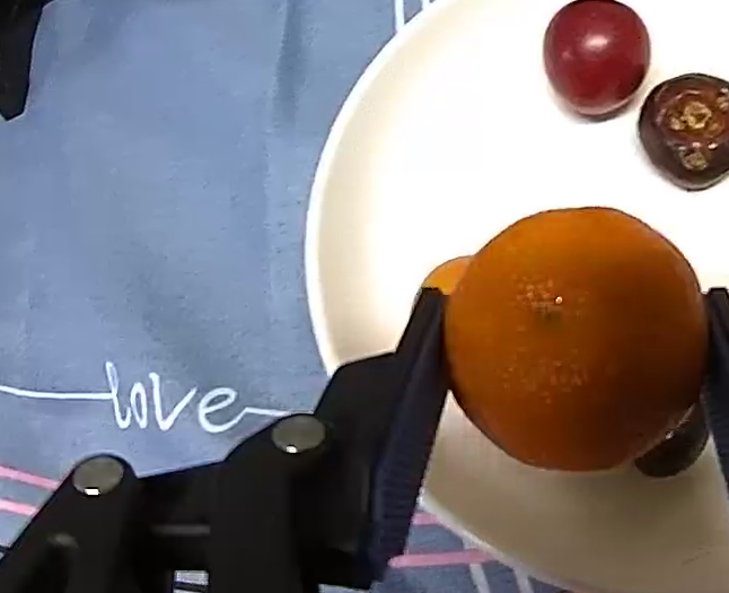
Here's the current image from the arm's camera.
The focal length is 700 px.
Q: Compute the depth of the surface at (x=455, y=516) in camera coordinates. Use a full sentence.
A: The surface at (x=455, y=516) sits 19 cm from the camera.
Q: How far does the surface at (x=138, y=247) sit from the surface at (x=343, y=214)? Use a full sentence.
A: The direct distance between the surface at (x=343, y=214) and the surface at (x=138, y=247) works out to 11 cm.
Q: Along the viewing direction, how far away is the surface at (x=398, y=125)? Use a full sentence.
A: Seen from the camera, the surface at (x=398, y=125) lies at a depth of 25 cm.
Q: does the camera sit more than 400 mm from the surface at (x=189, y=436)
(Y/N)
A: N
